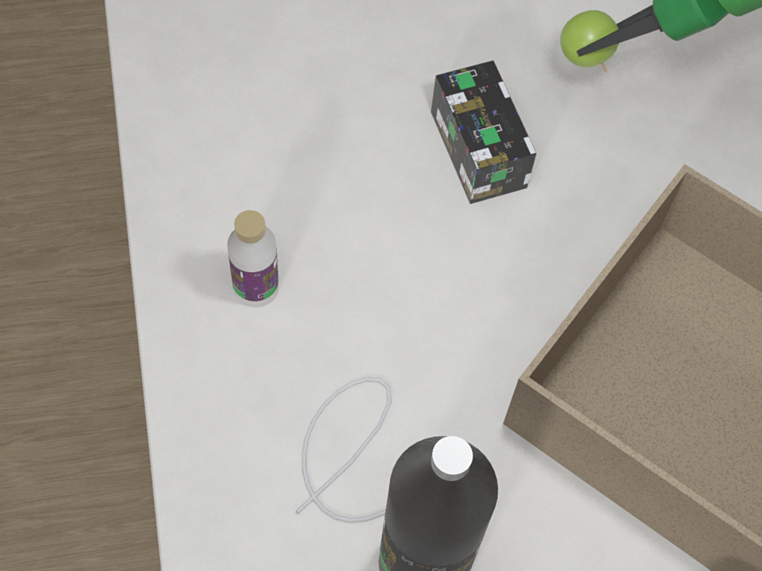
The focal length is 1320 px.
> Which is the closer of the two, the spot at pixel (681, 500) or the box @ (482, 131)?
the spot at pixel (681, 500)
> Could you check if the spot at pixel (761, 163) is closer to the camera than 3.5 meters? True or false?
true
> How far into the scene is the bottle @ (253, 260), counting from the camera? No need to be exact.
approx. 1.3 meters
